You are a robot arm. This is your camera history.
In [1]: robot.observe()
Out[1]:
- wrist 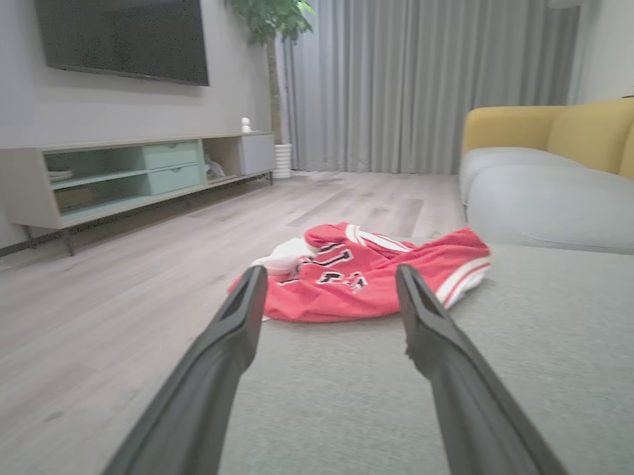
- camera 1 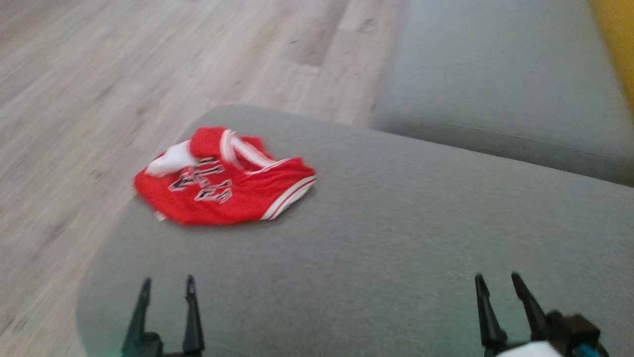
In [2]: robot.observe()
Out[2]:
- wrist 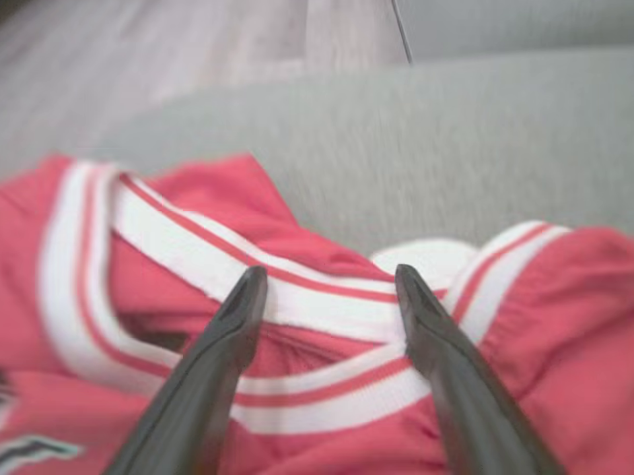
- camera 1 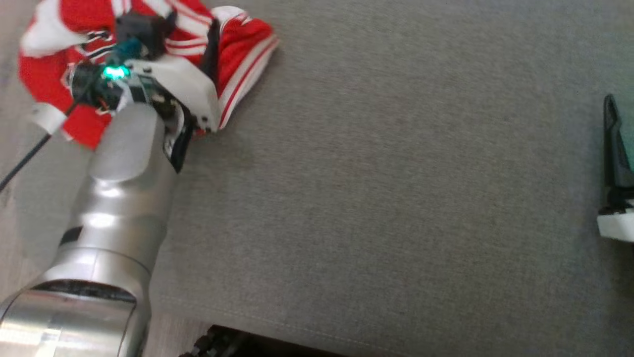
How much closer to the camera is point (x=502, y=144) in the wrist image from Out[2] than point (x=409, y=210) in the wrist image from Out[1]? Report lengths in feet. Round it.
7 ft.

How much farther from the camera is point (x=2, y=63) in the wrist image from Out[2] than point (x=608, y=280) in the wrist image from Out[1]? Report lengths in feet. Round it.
3 ft.

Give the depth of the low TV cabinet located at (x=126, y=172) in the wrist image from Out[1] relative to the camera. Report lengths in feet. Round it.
~6 ft.

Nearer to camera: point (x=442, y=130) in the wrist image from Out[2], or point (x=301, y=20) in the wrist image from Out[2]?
Point (x=442, y=130) in the wrist image from Out[2].

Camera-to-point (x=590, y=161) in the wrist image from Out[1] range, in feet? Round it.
~5 ft.

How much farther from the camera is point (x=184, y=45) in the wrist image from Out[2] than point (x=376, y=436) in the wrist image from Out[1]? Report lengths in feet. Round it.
3 ft.

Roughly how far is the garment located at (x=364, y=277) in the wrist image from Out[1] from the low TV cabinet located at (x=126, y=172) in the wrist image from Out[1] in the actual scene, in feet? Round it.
~6 ft.

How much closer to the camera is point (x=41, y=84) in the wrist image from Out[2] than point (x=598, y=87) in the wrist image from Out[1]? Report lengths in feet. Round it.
4 ft.

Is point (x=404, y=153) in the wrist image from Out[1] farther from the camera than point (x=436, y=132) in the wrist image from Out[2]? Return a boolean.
True

